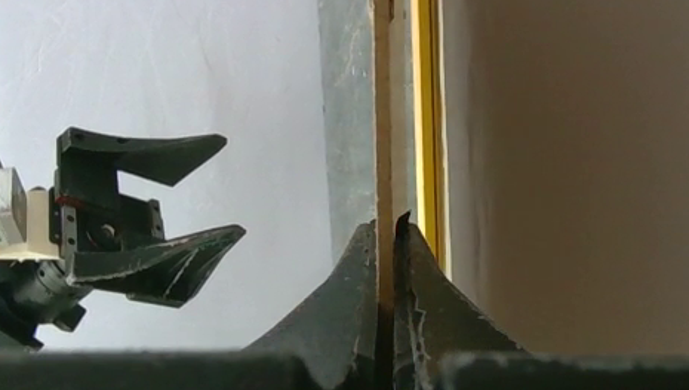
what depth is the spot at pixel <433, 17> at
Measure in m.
0.398 m
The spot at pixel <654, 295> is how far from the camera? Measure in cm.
22.7 cm
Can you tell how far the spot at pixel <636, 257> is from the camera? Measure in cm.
23.5 cm
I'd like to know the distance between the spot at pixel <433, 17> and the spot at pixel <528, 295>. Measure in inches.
7.2 in
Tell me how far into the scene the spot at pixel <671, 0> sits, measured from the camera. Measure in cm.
20.2 cm
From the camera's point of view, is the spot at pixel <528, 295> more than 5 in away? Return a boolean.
true
